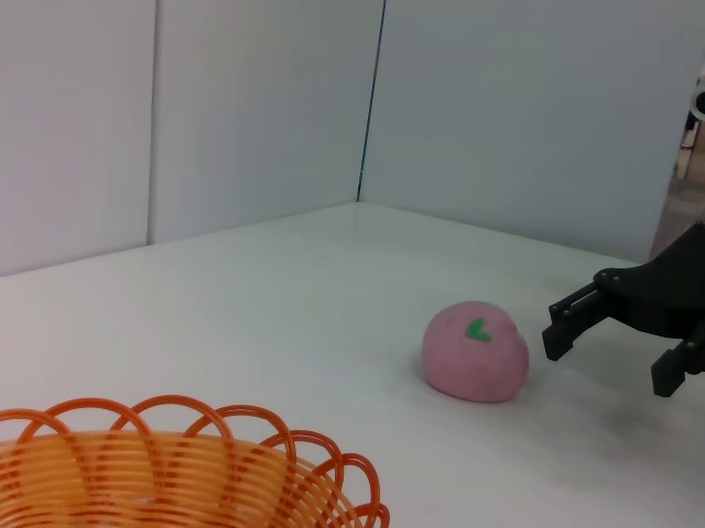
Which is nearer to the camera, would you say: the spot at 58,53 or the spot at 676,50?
the spot at 58,53
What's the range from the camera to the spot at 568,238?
833 mm
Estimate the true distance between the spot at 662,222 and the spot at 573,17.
261 mm
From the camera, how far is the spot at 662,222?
792 mm
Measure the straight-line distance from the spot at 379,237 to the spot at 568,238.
249 mm
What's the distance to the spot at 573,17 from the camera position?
779 mm
